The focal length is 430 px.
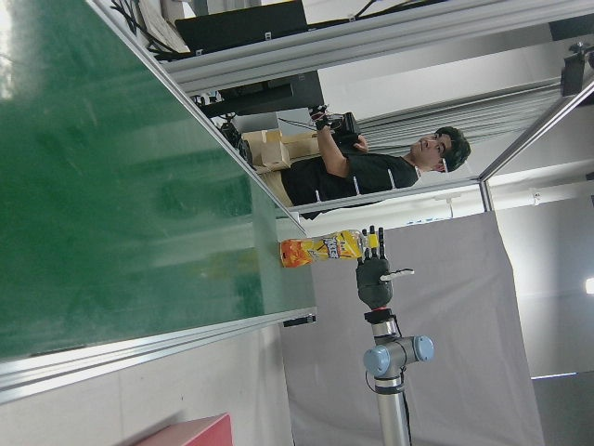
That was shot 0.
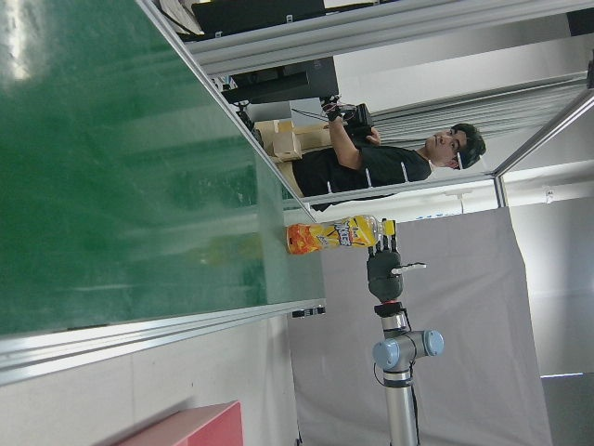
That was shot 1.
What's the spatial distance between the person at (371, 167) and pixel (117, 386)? 145.6 cm
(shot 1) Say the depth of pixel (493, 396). 156.4 cm
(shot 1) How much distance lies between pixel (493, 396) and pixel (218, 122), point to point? 152.6 cm
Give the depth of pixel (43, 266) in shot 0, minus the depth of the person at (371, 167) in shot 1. -162.6 cm
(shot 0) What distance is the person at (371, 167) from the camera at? 188.7 cm
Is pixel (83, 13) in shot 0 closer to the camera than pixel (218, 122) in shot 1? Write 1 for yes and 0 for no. 1
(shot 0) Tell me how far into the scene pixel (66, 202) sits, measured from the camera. 24.9 cm
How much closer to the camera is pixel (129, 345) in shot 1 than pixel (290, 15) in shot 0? 79.0 cm
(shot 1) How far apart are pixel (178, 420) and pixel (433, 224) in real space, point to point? 128.9 cm
